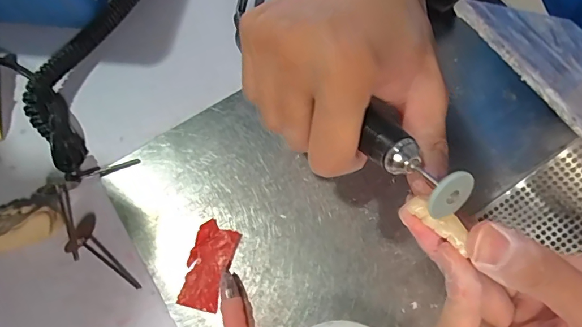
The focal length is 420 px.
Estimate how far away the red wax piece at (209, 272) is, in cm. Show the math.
Endpoints: (214, 219), (185, 307)
Real size ~ 5.1 cm
Size in pixels = sqrt((214 - 185)**2 + (307 - 219)**2) = 93 px
Distance = focal length * real size / size in pixels = 420 * 5.1 / 93 = 23.0 cm
